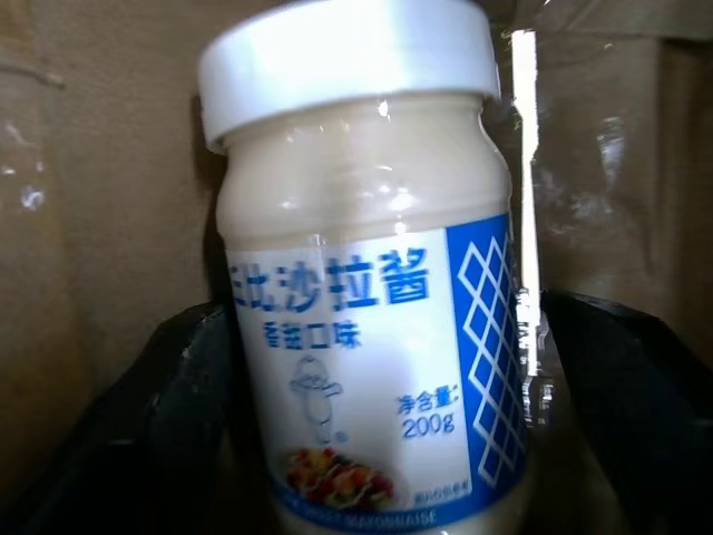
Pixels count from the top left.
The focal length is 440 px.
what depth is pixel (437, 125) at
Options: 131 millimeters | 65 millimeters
65 millimeters
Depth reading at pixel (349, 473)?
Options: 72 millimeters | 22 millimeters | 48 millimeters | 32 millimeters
72 millimeters
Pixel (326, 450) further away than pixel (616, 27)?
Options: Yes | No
No
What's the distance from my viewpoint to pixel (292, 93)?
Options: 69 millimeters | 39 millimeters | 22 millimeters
69 millimeters
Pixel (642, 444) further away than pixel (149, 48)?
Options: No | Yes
No
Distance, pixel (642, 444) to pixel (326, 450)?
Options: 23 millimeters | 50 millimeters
50 millimeters
